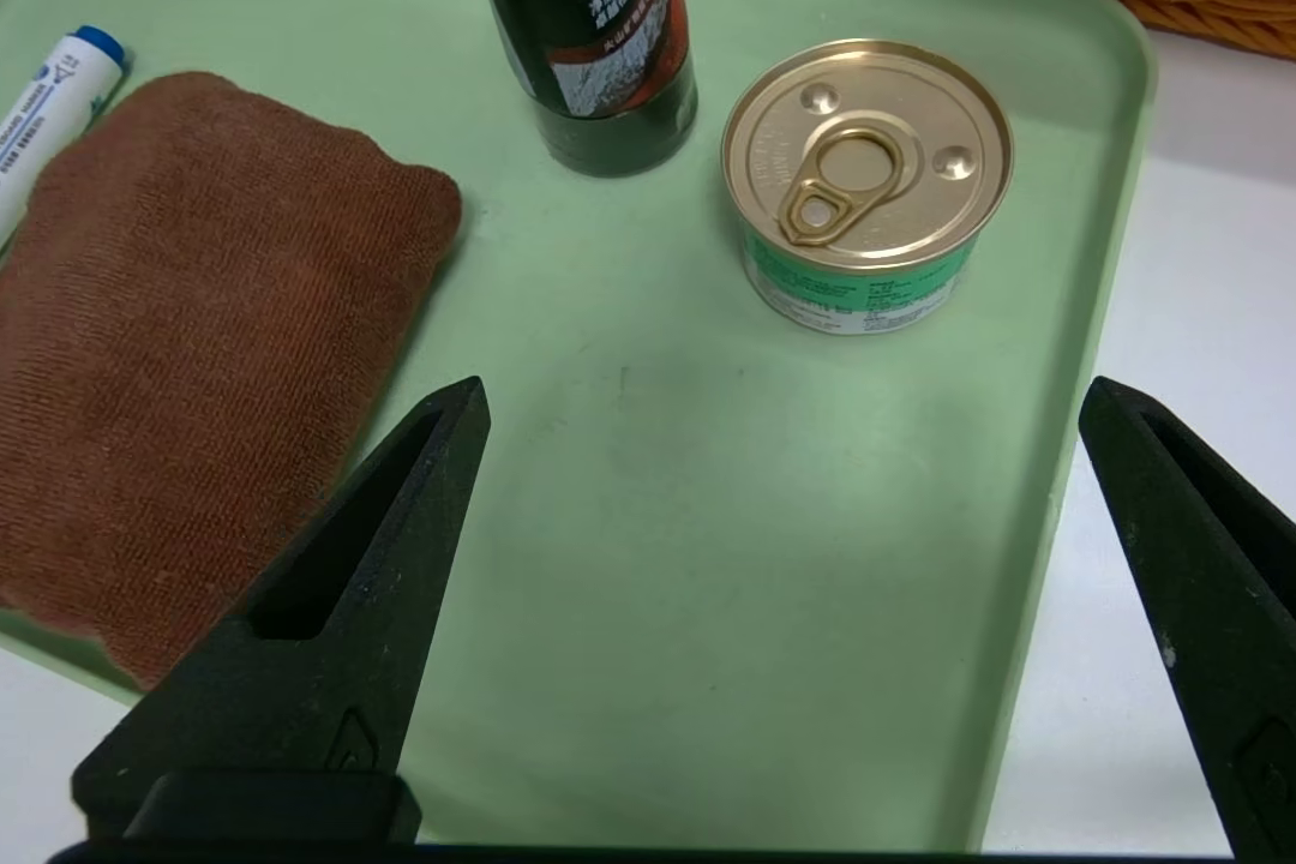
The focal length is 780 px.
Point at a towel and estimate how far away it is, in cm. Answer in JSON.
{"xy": [167, 347], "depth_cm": 15.9}
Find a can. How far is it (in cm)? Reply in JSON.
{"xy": [865, 180], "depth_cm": 18.0}
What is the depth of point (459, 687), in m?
0.18
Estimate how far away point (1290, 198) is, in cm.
21.2
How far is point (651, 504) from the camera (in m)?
0.19
